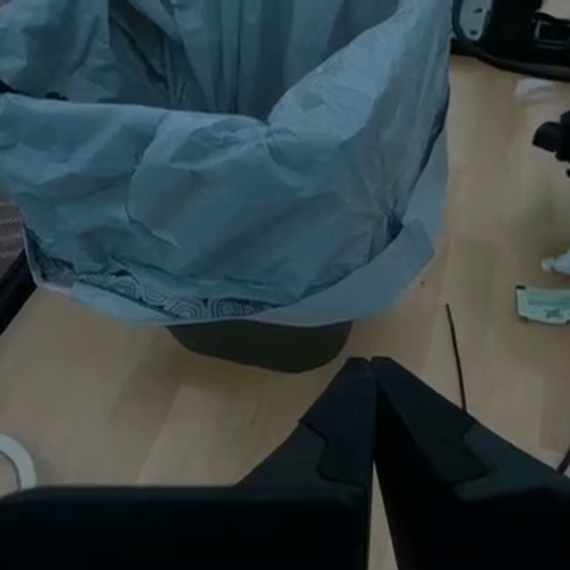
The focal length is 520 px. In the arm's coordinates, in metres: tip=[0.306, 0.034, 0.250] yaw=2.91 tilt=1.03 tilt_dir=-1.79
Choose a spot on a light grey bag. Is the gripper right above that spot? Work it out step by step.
Light grey bag: pixel (210, 143)
Where the gripper would land: below the picture
Error right in the picture ≈ -0.057 m
Error up in the picture ≈ 0.116 m
Picture right, in the arm's axes = (cos(yaw), sin(yaw)) = (cos(2.91), sin(2.91)) = (-0.973, 0.230)
Picture up, in the arm's axes = (-sin(yaw), cos(yaw)) = (-0.230, -0.973)
Move = error right × picture right + error up × picture up = -0.057 × (-0.973, 0.230) + 0.116 × (-0.230, -0.973) = (0.029, -0.126) m
New position = tip + move = (0.306, 0.034) + (0.029, -0.126) = (0.335, -0.092) m
Length of the move = √(0.029² + (-0.126)²) = 0.129 m
Lined up (within 0.02 m)? 0.129 ≥ 0.02, so no
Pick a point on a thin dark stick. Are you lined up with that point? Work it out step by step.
Thin dark stick: pixel (446, 304)
Where the gripper would land: below the picture
Error right in the picture ≈ 0.079 m
Error up in the picture ≈ 0.202 m
Picture right, in the arm's axes = (cos(yaw), sin(yaw)) = (cos(2.91), sin(2.91)) = (-0.973, 0.230)
Picture up, in the arm's axes = (-sin(yaw), cos(yaw)) = (-0.230, -0.973)
Move = error right × picture right + error up × picture up = 0.079 × (-0.973, 0.230) + 0.202 × (-0.230, -0.973) = (-0.123, -0.178) m
New position = tip + move = (0.306, 0.034) + (-0.123, -0.178) = (0.183, -0.144) m
Length of the move = √((-0.123)² + (-0.178)²) = 0.216 m
Lined up (within 0.02 m)? 0.216 ≥ 0.02, so no
